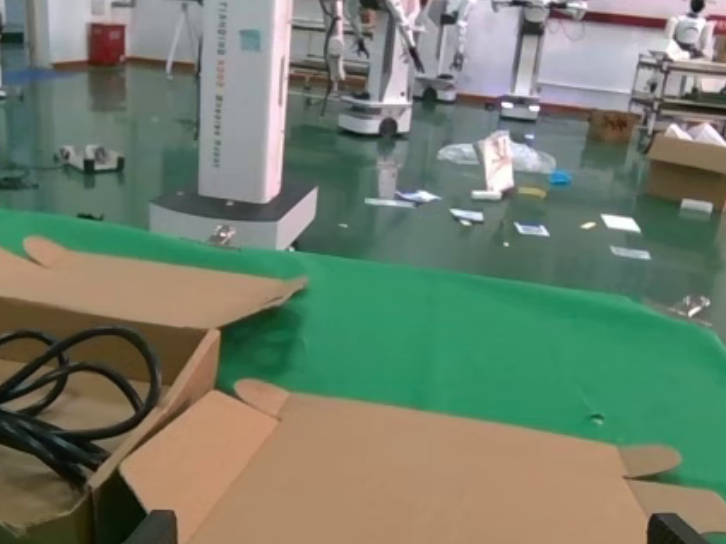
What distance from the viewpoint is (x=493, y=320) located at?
676 millimetres

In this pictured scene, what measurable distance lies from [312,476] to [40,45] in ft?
22.502

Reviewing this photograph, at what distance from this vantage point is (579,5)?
6.270 metres

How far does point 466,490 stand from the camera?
1.287 ft

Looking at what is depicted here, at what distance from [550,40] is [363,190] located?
3536 millimetres

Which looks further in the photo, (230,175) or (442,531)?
(230,175)

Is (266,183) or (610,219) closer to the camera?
(266,183)

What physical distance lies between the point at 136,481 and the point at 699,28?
6.980 m

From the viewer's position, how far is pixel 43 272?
64.4cm

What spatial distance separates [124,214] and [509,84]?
15.027 feet

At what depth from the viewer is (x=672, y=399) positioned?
22.16 inches

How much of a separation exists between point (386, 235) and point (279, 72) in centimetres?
107.7

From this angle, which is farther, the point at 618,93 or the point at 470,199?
the point at 618,93

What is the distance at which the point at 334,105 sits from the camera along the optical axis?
231.40 inches

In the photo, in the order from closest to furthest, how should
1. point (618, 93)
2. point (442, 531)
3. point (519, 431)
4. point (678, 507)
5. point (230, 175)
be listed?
point (442, 531) → point (678, 507) → point (519, 431) → point (230, 175) → point (618, 93)

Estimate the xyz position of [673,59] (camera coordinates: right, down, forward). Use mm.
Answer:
(2815, -1934, 5988)

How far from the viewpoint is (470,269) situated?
118.97 inches

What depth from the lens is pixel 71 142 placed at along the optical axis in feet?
14.438

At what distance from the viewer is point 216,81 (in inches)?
97.59

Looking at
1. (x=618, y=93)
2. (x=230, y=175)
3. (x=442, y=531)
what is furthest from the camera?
(x=618, y=93)

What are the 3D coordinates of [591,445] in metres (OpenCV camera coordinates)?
(0.160, 0.122, 0.474)

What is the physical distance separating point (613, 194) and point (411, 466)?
4539mm

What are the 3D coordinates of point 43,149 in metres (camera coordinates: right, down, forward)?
(-1.998, -0.767, 4.147)
